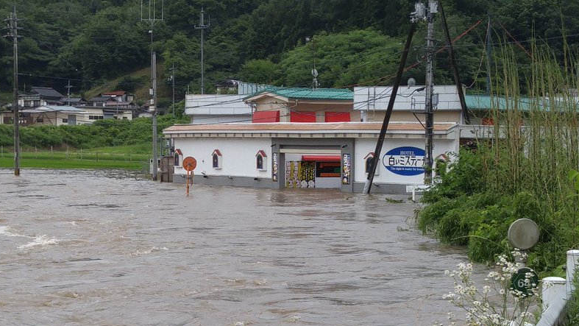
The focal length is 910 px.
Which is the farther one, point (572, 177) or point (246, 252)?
point (246, 252)

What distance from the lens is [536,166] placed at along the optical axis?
15951 millimetres

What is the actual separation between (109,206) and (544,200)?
2047 cm

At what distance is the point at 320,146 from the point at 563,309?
132 ft

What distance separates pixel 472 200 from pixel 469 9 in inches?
2261

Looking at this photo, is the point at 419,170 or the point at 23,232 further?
the point at 419,170

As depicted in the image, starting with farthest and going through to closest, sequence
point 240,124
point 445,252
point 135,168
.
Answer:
point 135,168 → point 240,124 → point 445,252

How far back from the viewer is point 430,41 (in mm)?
34496

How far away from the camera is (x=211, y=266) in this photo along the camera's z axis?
17248mm

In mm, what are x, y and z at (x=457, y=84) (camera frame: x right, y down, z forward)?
(6940, -3223, 37878)

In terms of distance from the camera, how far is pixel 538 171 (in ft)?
52.8

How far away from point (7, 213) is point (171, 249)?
37.7 ft

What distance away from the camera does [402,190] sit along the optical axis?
137ft

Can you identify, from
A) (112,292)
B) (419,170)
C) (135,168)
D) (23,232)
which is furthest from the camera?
(135,168)

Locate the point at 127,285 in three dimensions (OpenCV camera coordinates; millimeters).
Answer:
(-2655, 2003, 14939)

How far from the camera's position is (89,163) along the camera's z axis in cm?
7521

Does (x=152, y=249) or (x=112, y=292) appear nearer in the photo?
(x=112, y=292)

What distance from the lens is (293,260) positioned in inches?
719

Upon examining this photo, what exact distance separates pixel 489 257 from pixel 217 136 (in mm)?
34317

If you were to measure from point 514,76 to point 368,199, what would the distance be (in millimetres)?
22659

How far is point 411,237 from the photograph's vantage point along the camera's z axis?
2218 centimetres

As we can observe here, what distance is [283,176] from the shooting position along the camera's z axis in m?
46.9

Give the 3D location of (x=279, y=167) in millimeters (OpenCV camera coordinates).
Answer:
(-489, 228, 46744)
